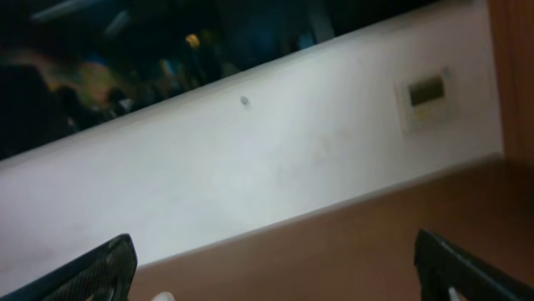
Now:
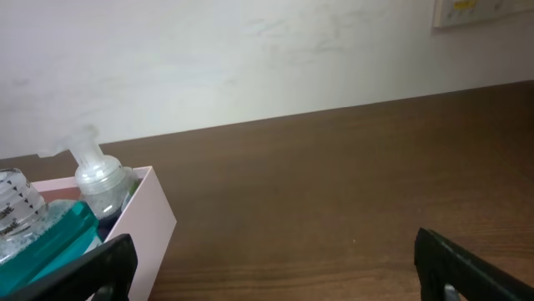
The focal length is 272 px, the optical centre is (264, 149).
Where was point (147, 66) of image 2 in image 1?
[177, 197]
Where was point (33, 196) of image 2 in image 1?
out of view
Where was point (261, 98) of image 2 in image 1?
[273, 205]
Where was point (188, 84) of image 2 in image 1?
[212, 204]
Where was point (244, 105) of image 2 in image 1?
[260, 213]
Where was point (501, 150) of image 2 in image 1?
[477, 235]
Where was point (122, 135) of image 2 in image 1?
[158, 255]
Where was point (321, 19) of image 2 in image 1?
[311, 140]
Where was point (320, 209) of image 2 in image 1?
out of view
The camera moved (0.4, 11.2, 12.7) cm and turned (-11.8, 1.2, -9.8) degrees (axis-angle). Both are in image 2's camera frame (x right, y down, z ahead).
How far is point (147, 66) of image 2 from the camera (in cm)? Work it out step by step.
Match in image 1: (177, 197)
Lens distortion: small
Corrected for the turn = (177, 197) rotated by (11.8, -1.2, 9.8) degrees = (169, 125)
Disparity in y = 125 - 66 = 59 px
Pixels from centre = 125 - 149 = -24 px
Depth = (focal length * move down - pixels from centre * move ahead) / disparity = (272 * 11.2 - (-24) * 12.7) / 59 = (3046.4 - (-304.8)) / 59 = 3351.2 / 59 = 56.8 cm
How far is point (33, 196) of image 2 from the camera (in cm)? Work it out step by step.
Match in image 1: out of view, so can't triangulate
Depth by eye: about 18.3 cm
